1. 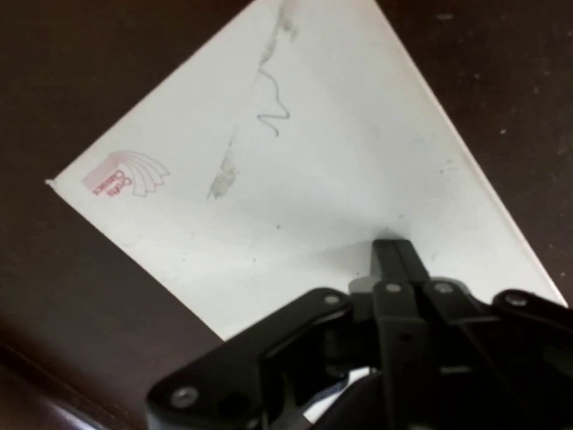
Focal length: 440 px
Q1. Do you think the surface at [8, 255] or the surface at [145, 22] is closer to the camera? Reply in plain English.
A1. Pretty sure it's the surface at [145, 22].

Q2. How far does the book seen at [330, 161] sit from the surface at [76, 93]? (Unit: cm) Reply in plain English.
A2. I'd say 9.0 cm.

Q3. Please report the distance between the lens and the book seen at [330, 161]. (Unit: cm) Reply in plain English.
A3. The book seen at [330, 161] sits about 15.7 cm away.

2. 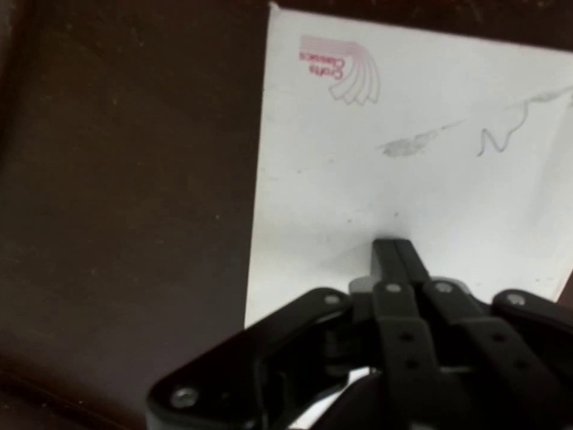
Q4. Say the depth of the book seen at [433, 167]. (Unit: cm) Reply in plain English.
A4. It's about 15.6 cm away.

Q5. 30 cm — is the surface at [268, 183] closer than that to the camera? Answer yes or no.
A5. Yes

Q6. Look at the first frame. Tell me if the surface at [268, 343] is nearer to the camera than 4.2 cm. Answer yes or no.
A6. No

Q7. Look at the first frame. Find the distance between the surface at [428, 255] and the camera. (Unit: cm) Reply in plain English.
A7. I'd say 17.4 cm.

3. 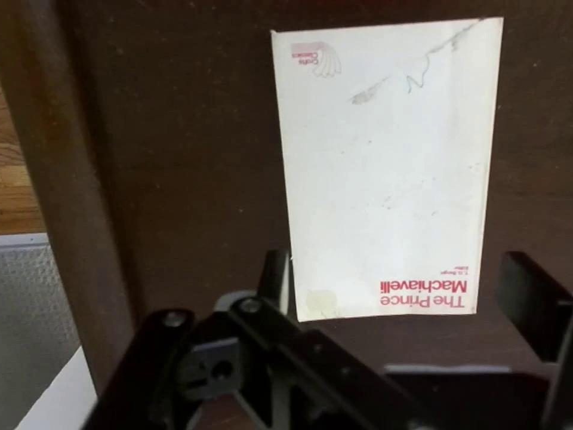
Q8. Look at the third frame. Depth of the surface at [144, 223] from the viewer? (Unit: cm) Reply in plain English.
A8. Somewhere near 30.1 cm.

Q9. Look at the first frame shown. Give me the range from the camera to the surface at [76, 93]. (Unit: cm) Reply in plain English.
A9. I'd estimate 15.3 cm.

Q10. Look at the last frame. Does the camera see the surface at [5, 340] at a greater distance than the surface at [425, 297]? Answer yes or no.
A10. Yes

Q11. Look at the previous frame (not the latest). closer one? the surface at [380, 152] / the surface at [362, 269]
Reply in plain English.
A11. The surface at [380, 152] is closer.

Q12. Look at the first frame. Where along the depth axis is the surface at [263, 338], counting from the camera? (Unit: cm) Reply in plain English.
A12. About 10.3 cm from the camera.

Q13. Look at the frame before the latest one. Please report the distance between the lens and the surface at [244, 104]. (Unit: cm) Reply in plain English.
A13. The surface at [244, 104] sits about 15.3 cm away.

